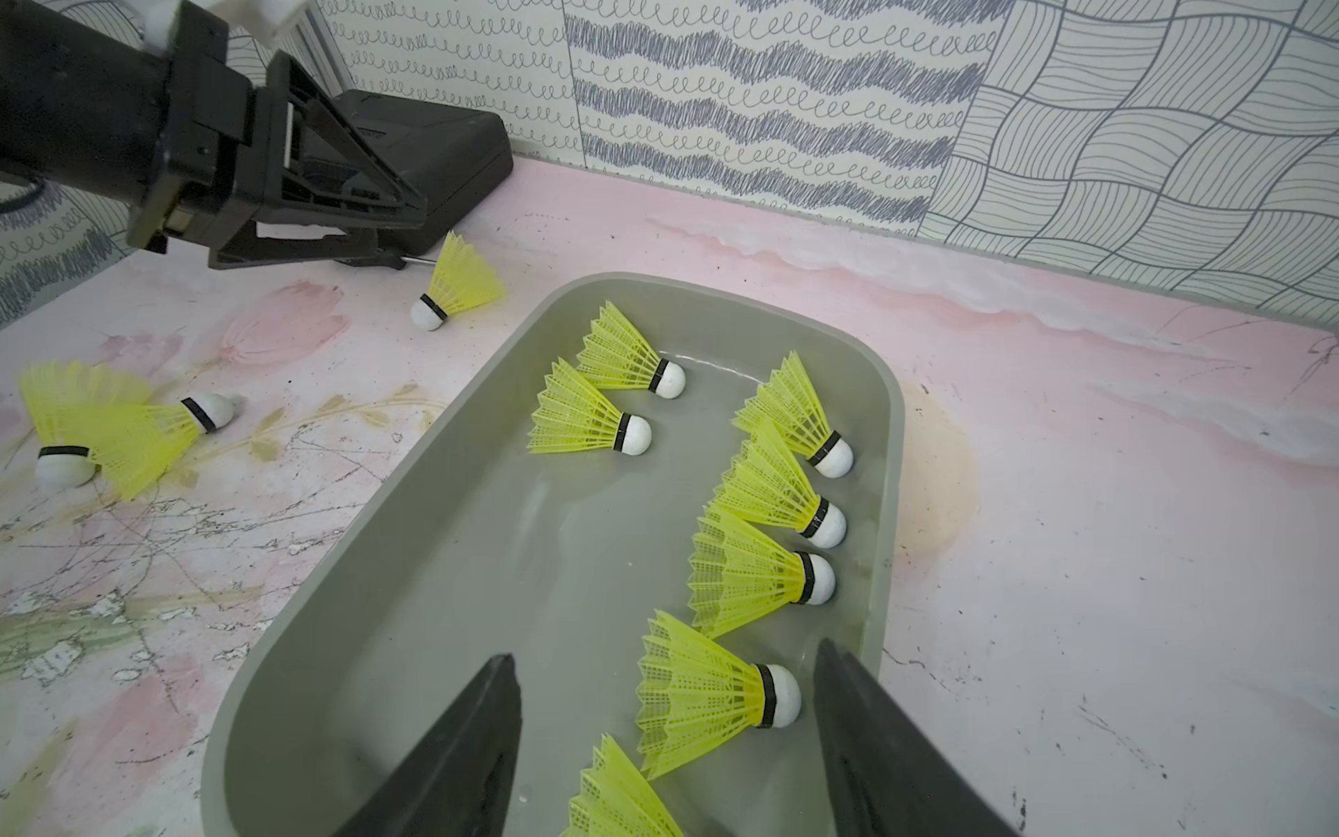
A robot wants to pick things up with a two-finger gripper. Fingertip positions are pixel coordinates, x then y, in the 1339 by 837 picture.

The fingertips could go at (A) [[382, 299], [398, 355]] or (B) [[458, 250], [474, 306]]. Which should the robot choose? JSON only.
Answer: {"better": "B", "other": "misses"}

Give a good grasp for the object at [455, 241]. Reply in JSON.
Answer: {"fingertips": [[416, 285], [510, 270]]}

